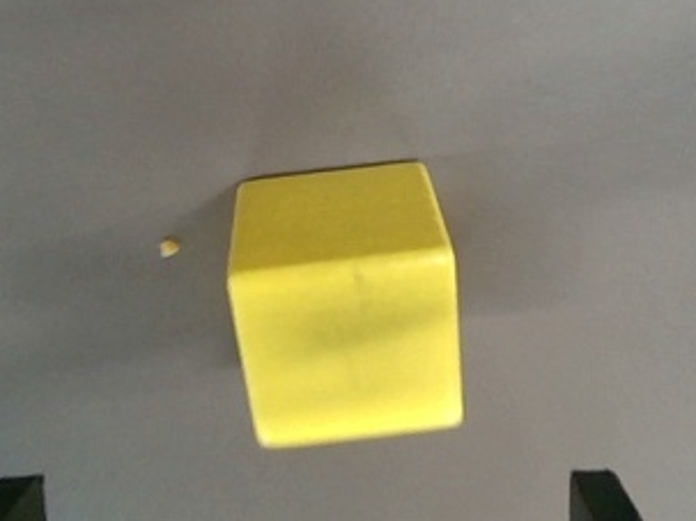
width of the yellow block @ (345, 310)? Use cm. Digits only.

5

